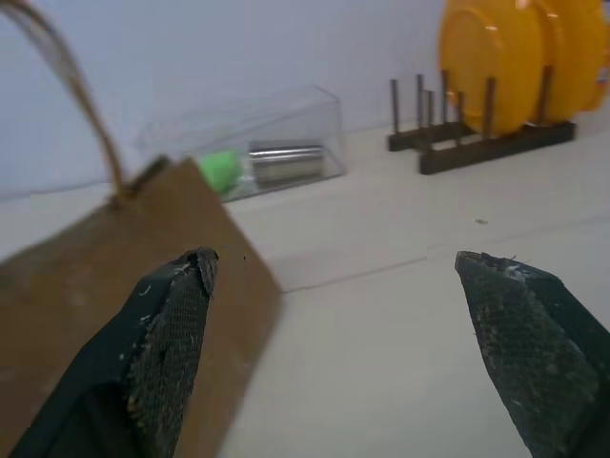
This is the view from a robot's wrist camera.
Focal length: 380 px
What depth does the camera see the surface at (457, 66) at?
(A) 2905 mm
(B) 1577 mm
(C) 464 mm
(D) 856 mm

C

Find the distance between the surface at (173, 439) and the camera.
(A) 122 mm
(B) 72 mm

B

which one is more distant the surface at (210, 213) or the surface at (274, 151)
(A) the surface at (210, 213)
(B) the surface at (274, 151)

B

Which of these two is further from the camera: the surface at (435, 155), the surface at (163, 304)?
(A) the surface at (435, 155)
(B) the surface at (163, 304)

A

Using depth, how far is the surface at (210, 213) from the surface at (457, 66)?
(A) 791 mm
(B) 390 mm

B

Depth estimate for the surface at (209, 269), please.
(A) 101 mm
(B) 23 mm
(C) 11 mm
(D) 48 mm

A

How far apart are the surface at (274, 151) and the surface at (209, 269) in real space, point to point?
(A) 1686 mm
(B) 392 mm
(C) 3500 mm
(D) 813 mm

B

